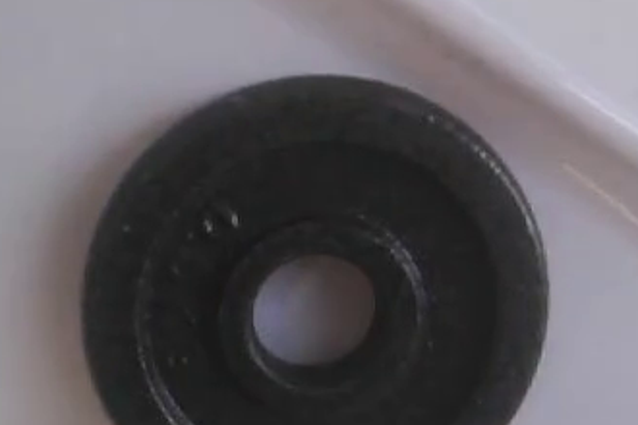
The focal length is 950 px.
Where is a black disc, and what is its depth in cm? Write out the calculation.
Position in the image: (350, 169)
Edges: (84, 303), (546, 303)
Span in pixels = 546 - 84 = 462 px
Physical span: about 9.5 cm
Depth = focal length * physical span / span in pixels = 950 * 9.5 / 462 = 19.5 cm
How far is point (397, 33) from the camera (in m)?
0.192
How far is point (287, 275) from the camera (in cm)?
20.0
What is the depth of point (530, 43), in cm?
19.4
